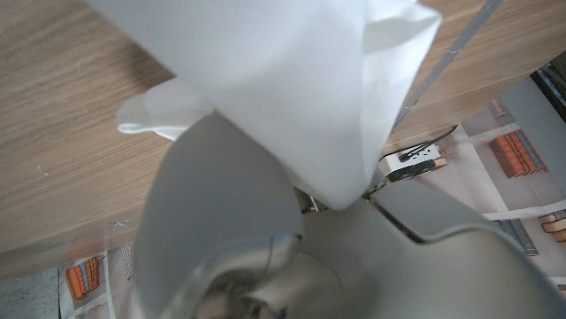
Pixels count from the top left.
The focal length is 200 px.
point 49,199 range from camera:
0.25 m
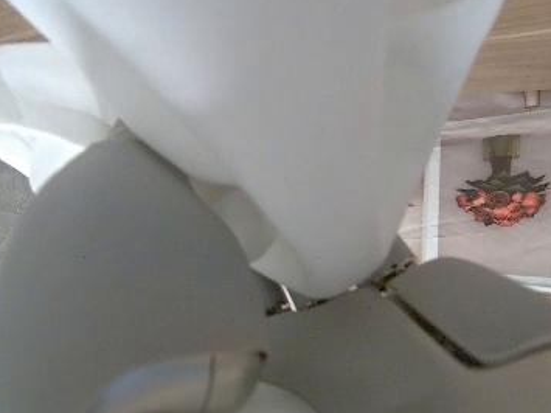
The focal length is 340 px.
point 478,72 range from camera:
0.46 m
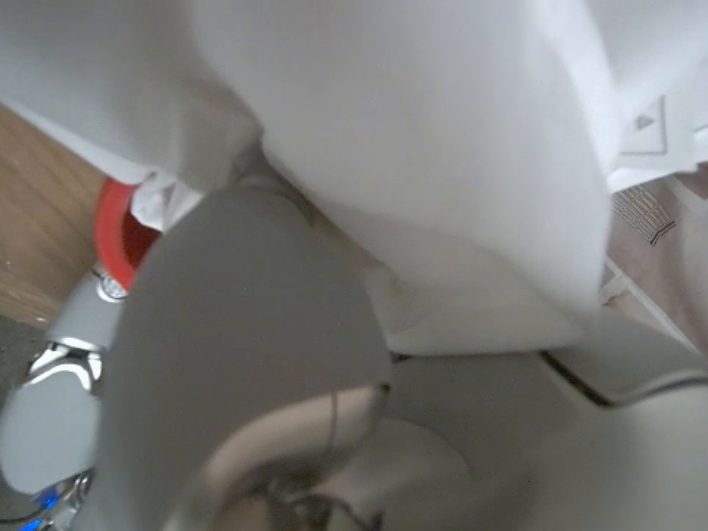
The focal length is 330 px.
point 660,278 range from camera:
0.54 m
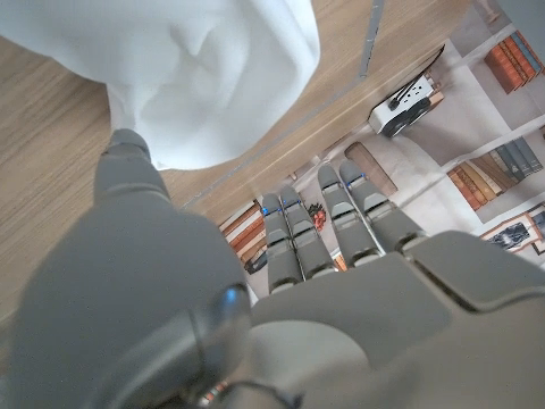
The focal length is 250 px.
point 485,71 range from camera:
0.56 m
